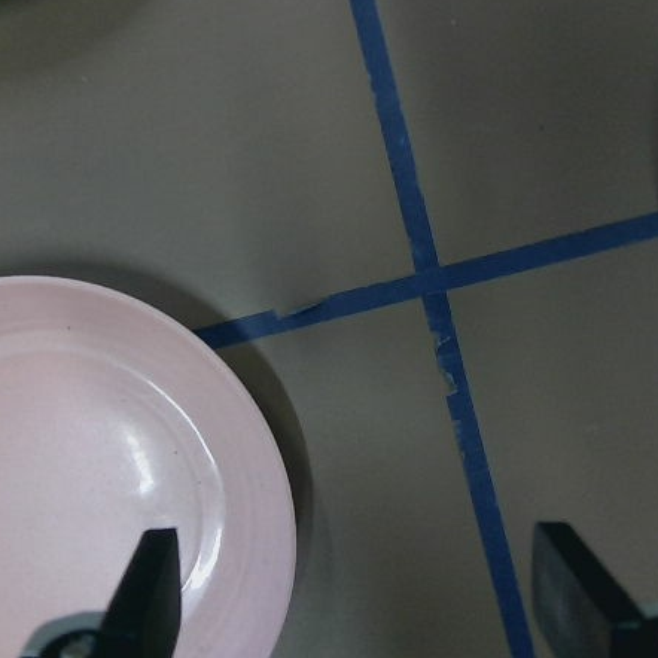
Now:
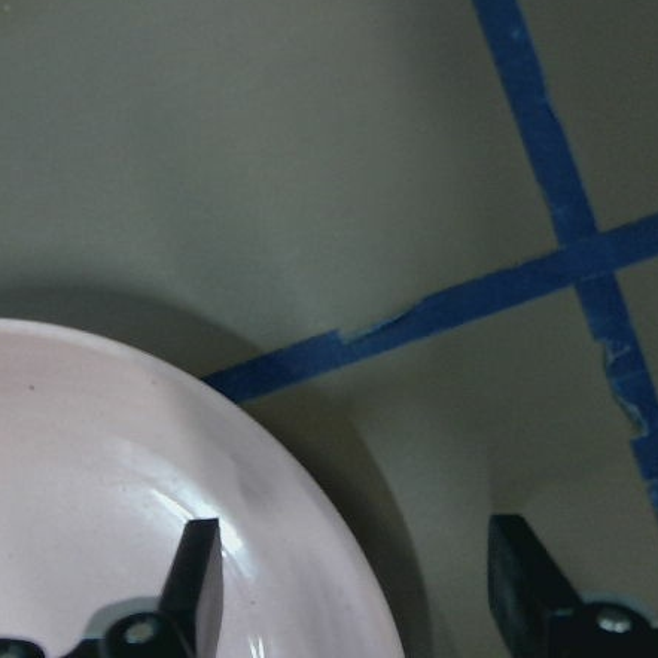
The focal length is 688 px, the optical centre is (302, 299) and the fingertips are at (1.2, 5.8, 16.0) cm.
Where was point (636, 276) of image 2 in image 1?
[458, 295]
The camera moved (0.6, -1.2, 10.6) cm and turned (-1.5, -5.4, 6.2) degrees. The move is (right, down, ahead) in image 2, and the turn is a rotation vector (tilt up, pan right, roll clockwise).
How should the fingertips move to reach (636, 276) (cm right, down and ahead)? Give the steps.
In image 1: (458, 295)
Lens distortion: small
Corrected for the turn = (458, 295) rotated by (1.5, 5.4, -6.2) degrees = (526, 256)
Parallax in x = 526 - 636 = -110 px
Pixels from centre = 526 - 302 = 224 px
Depth = (focal length × move right - pixels from centre × move ahead) / parallax = (688 × 0.6 - 224 × 10.6) / (-110) = (412.8 - 2374.4) / (-110) = -1961.6 / (-110) = 17.8 cm
Right of the camera = (x - centre x) × depth / focal length = (636 - 302) × 17.8 / 688 = 8.6 cm
Down from the camera = (y - centre y) × depth / focal length = (276 - 299) × 17.8 / 688 = -0.6 cm
Offset = (right, down, depth) - fingertips = (8.6, -0.6, 17.8) - (1.2, 5.8, 16.0) = (7.4, -6.4, 1.8) cm
If I closed now, would that point be between the fingertips? no
